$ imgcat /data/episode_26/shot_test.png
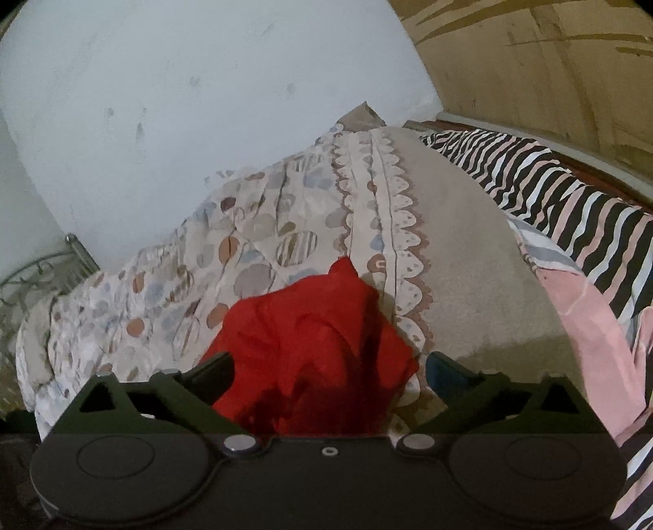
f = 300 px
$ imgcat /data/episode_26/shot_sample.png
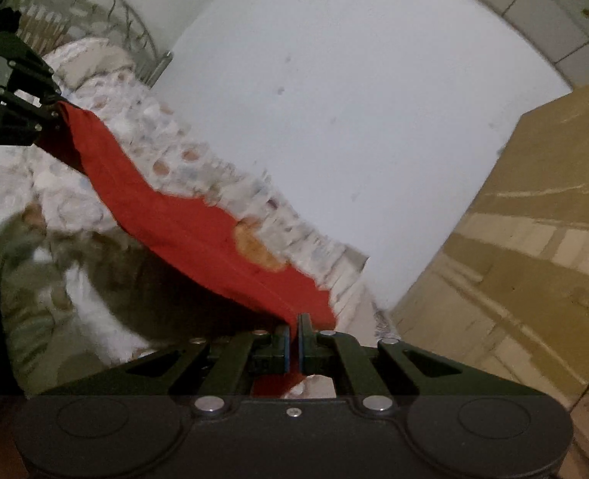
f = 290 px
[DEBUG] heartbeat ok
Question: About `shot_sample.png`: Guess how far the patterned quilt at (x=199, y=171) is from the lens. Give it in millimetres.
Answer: 790 mm

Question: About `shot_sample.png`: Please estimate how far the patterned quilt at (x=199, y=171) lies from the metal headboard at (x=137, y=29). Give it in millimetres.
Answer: 1436 mm

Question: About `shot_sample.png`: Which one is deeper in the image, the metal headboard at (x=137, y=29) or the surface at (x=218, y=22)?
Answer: the surface at (x=218, y=22)

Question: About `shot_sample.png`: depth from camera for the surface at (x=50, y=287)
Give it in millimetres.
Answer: 225 mm

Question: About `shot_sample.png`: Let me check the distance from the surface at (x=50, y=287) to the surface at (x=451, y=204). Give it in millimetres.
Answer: 1847 mm

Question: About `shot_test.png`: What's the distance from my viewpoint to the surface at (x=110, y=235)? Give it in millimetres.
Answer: 1560 mm

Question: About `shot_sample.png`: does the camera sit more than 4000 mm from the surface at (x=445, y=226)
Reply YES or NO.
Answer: NO

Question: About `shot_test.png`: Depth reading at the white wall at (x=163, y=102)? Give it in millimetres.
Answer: 1171 mm

